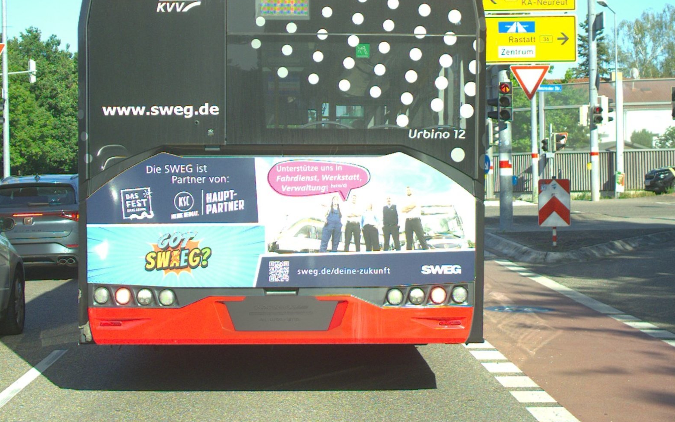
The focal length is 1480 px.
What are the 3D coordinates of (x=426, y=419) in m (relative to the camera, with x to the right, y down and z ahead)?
(0.53, 1.25, 8.93)

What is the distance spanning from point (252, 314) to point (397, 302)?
90cm

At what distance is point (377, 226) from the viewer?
9071 mm

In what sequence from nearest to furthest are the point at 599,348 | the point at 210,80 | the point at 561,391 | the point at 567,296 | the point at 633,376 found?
the point at 210,80
the point at 561,391
the point at 633,376
the point at 599,348
the point at 567,296

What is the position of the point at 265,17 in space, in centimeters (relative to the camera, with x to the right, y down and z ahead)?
(-43, -117, 896)

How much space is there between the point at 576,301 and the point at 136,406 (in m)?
8.31

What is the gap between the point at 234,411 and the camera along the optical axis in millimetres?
9249

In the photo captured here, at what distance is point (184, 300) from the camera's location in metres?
9.10

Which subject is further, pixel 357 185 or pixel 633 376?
pixel 633 376

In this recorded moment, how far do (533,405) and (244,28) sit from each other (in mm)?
3004

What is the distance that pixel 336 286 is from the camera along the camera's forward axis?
906cm

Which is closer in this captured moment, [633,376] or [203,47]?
[203,47]

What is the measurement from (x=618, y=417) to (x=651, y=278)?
36.2 feet

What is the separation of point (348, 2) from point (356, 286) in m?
1.73

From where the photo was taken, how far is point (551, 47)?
30668 millimetres

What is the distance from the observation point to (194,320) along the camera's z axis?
9.07 m

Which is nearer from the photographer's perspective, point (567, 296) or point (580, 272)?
point (567, 296)

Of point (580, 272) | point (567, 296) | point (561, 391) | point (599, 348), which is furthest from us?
point (580, 272)

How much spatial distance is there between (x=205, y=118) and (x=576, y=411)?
294 cm

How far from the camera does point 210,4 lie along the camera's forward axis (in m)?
9.01

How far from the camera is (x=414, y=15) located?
29.7ft

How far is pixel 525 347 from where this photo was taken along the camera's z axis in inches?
487

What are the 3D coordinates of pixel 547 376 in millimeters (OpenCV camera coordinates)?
(1523, 1188, 10731)
